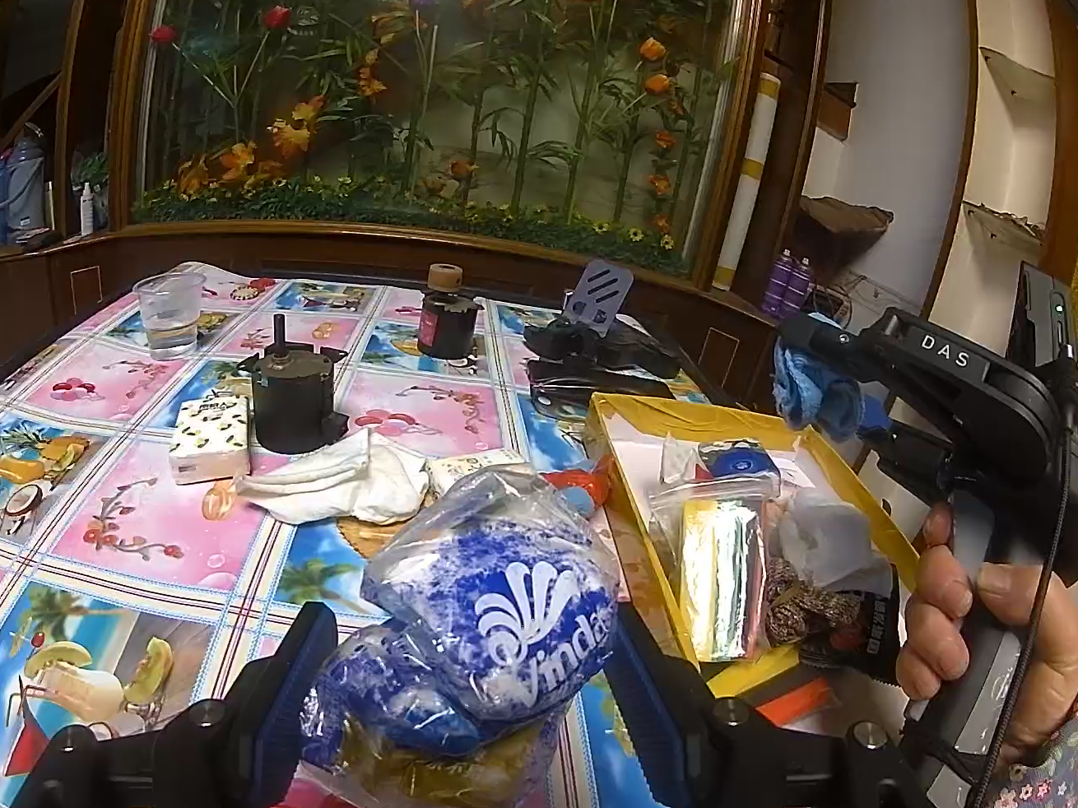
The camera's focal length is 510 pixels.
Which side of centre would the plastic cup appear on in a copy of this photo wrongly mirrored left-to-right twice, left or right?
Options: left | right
left
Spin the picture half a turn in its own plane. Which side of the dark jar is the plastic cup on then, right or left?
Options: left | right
right
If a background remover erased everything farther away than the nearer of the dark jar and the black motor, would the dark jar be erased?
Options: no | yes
yes
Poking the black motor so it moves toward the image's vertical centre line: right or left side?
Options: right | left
left
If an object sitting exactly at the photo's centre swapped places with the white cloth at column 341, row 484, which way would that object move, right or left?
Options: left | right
left
